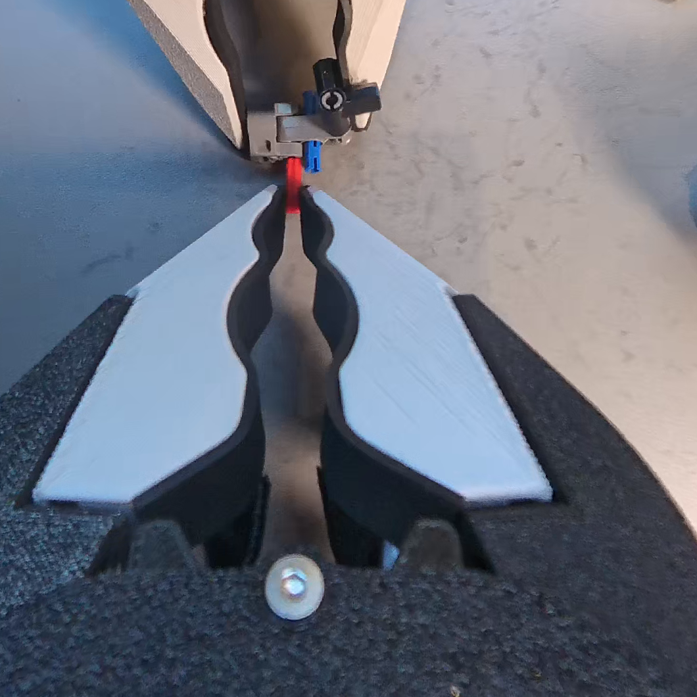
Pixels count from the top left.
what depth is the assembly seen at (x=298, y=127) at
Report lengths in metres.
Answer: The camera is 0.138 metres from the assembly seen at (x=298, y=127).
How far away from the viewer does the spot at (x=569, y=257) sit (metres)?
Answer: 0.157 metres.
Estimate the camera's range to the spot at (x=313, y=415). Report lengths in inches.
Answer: I'd say 6.0 inches.
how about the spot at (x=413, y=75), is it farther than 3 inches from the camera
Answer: Yep
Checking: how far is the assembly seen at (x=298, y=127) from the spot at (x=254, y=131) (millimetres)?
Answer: Looks like 12 millimetres.
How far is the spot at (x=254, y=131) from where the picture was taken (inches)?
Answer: The camera is 5.3 inches from the spot at (x=254, y=131).
